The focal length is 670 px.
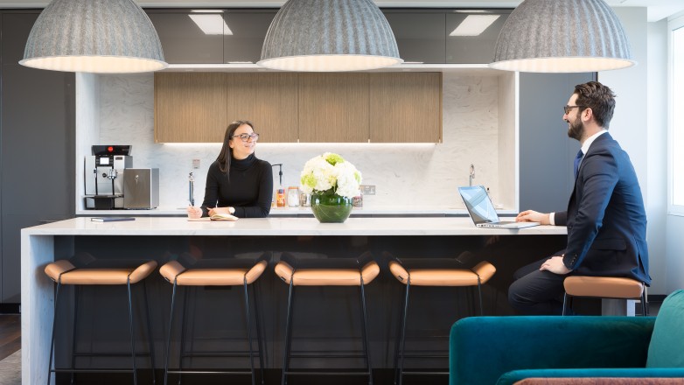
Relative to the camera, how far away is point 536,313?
325cm

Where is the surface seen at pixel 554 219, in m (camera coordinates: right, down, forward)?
(1.08, 0.14, 3.41)

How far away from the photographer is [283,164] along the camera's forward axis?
618 centimetres

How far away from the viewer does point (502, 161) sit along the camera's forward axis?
6047 mm

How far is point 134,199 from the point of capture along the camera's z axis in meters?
5.61

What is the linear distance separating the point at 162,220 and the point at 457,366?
2098 millimetres

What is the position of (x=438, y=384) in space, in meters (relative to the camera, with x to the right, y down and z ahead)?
(0.52, 1.03, 3.61)

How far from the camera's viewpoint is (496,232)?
128 inches

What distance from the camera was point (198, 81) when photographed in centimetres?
588

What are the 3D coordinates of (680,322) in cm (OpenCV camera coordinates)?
(95, 37, 190)

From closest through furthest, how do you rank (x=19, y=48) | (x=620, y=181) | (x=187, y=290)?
(x=620, y=181) → (x=187, y=290) → (x=19, y=48)

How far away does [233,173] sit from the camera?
423cm

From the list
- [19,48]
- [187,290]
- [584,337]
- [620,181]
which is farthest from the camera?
[19,48]

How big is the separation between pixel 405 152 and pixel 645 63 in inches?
86.1

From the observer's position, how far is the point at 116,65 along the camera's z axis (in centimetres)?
344

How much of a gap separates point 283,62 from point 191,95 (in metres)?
2.81

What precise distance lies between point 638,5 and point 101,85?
4737 mm

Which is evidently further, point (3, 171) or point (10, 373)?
point (3, 171)

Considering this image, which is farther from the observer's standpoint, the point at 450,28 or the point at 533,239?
the point at 450,28

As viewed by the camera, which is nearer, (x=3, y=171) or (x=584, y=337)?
(x=584, y=337)

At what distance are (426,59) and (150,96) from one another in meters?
2.53

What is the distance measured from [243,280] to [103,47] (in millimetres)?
1220

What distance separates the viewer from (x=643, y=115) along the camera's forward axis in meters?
5.74
